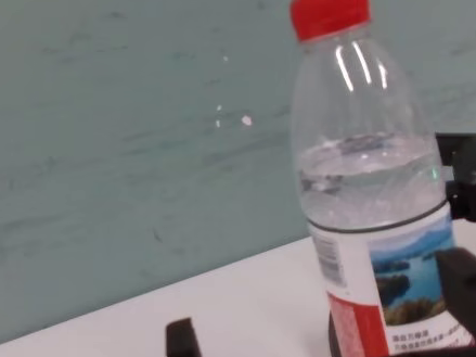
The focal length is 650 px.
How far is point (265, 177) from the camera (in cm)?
59.3
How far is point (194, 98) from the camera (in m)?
0.56
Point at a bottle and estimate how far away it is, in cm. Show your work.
Pixel: (374, 183)
Opposite edges: (297, 184), (439, 155)
Apparent size = √((439 − 297)² + (184 − 155)²) = 145 px
True size ≈ 6.2 cm
Depth = focal length × true size / apparent size = 650 × 6.2 / 145 = 27.8 cm
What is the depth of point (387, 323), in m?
0.29
